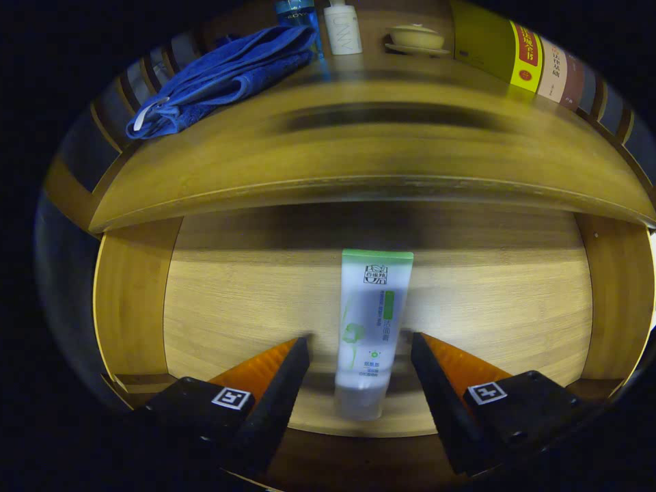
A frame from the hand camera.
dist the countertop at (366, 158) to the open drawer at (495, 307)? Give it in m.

0.170 m

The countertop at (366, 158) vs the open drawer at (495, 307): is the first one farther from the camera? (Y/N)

N

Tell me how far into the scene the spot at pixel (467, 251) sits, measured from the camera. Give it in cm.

16.4 cm

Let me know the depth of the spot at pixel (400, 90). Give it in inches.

3.3 in

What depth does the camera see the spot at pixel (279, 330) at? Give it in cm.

17.5 cm

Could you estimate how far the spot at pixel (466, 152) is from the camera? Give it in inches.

2.3 in

